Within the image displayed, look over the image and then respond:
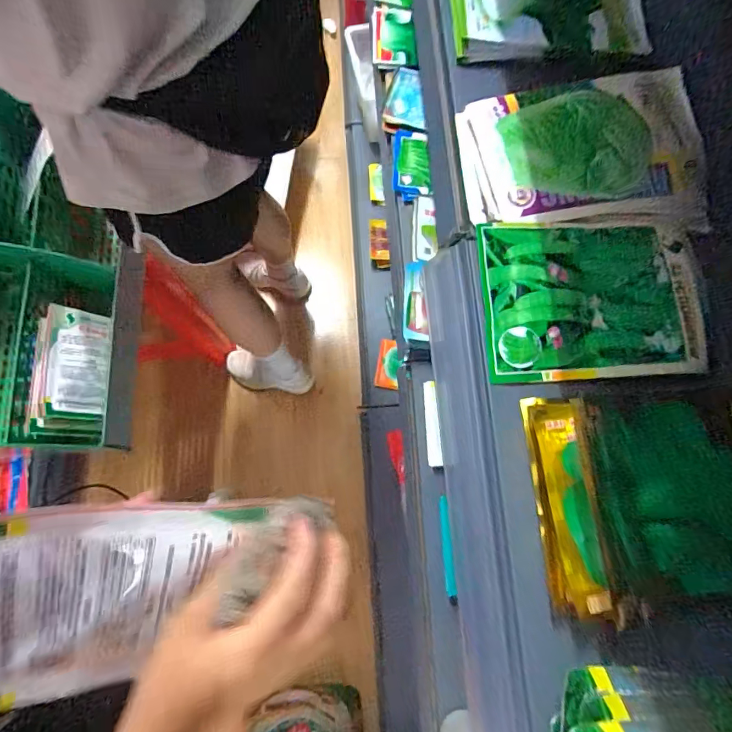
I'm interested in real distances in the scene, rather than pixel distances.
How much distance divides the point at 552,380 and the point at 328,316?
5.401 feet

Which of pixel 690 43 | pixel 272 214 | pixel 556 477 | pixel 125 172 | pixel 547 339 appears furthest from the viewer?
pixel 272 214

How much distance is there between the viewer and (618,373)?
32.5 cm

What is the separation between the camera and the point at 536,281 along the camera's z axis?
1.089ft

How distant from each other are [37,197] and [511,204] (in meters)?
0.794

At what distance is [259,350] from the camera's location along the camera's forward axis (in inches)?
39.00

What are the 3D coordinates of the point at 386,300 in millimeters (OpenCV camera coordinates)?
(55, -175, 1149)

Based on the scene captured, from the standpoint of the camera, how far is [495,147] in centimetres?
35.9

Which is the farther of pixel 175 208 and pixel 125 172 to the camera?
pixel 175 208

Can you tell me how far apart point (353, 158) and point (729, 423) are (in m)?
1.311

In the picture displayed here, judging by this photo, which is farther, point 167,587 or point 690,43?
point 690,43

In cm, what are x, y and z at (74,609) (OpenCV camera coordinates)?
(-15.3, 12.8, 22.6)

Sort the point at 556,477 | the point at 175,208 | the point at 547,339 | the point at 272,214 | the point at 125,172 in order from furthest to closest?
the point at 272,214, the point at 175,208, the point at 125,172, the point at 547,339, the point at 556,477

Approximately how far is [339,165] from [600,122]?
1.300 meters

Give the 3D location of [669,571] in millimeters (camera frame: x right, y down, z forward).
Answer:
(190, 128, 269)

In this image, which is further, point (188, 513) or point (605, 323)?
point (605, 323)

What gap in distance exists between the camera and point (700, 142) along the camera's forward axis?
0.380 metres

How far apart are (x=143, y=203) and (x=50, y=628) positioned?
0.444 m

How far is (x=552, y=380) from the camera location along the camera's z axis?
1.071 feet

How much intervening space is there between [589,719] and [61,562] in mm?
286

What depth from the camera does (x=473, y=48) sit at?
1.322 feet

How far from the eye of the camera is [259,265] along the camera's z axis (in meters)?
1.223

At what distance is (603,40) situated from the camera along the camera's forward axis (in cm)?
41.3
